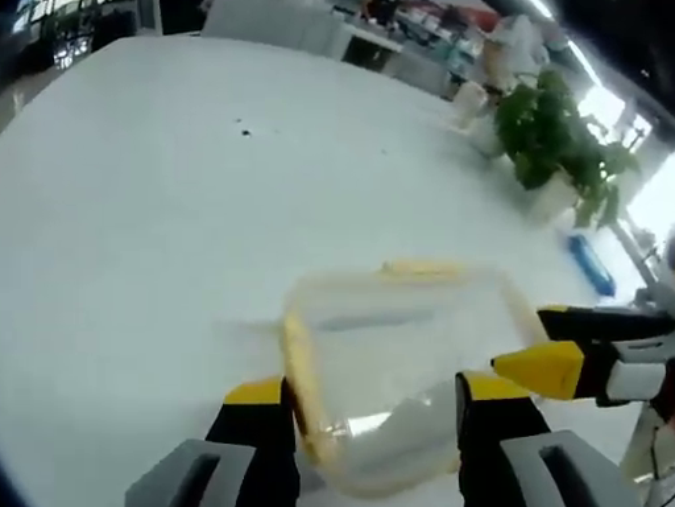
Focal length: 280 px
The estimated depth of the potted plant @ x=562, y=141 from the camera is 14 inches.
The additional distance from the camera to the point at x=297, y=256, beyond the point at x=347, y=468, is 4 inches.
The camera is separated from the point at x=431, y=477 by 5 inches.
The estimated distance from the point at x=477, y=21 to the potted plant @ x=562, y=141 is 192 inches.
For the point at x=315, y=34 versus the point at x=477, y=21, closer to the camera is the point at x=315, y=34.
